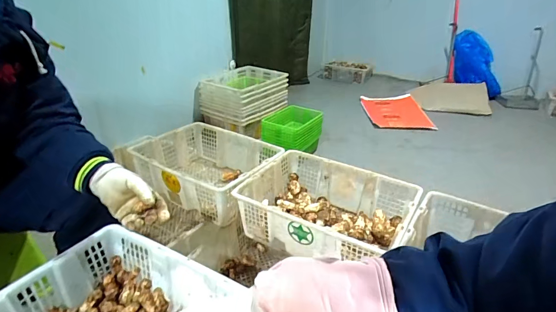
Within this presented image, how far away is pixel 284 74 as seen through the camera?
2.275m

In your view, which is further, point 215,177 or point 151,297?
point 215,177

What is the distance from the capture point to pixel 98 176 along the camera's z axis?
0.641 meters

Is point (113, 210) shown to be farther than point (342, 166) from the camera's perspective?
No

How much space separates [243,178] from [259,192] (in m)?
0.082

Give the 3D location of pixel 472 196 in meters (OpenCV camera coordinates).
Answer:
(1.301, 0.271, 2.167)

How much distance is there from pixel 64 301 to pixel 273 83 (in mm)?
1748

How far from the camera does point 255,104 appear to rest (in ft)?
6.695

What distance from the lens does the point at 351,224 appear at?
1057 millimetres

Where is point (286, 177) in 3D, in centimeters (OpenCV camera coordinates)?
(3.3, 8.0, 122.4)

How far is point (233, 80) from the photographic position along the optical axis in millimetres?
2417

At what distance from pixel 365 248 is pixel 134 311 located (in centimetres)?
51.3

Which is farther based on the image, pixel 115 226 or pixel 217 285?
pixel 115 226

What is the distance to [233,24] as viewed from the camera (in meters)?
2.361

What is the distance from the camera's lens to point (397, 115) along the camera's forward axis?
263.7 cm

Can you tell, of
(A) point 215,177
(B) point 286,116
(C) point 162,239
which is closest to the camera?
(C) point 162,239

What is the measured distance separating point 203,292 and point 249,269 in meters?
0.492

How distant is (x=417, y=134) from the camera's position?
2.248 metres

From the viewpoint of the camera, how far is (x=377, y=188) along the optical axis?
3.554 ft

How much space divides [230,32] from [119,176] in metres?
1.891

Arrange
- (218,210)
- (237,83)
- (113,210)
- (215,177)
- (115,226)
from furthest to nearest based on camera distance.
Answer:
(237,83) > (215,177) > (218,210) > (115,226) > (113,210)

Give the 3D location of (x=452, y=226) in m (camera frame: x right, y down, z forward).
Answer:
(0.521, 0.211, 0.971)

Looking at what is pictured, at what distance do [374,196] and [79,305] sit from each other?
0.854 meters
